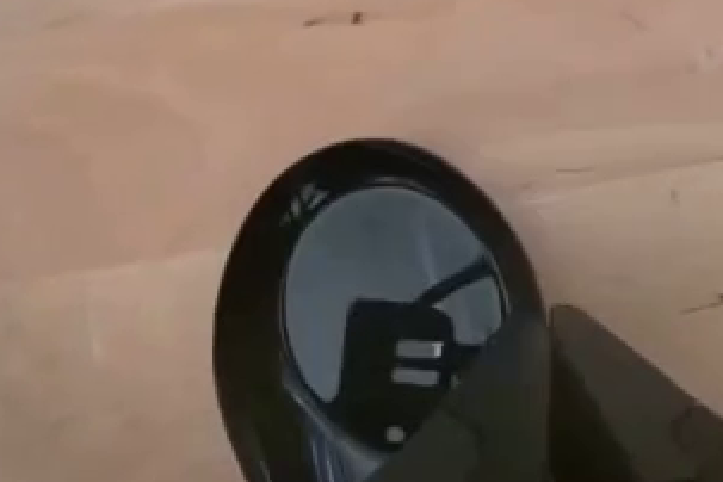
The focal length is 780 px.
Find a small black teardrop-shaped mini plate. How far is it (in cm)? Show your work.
Location: (366, 320)
Opposite edges: (224, 417), (474, 189)
Apparent size = sqrt((474 - 224)^2 + (417 - 189)^2) = 338 px
True size ≈ 5.5 cm
Depth = focal length * true size / apparent size = 780 * 5.5 / 338 = 12.7 cm
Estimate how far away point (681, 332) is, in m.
0.113
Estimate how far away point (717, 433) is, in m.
0.070
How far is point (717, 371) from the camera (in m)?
0.111
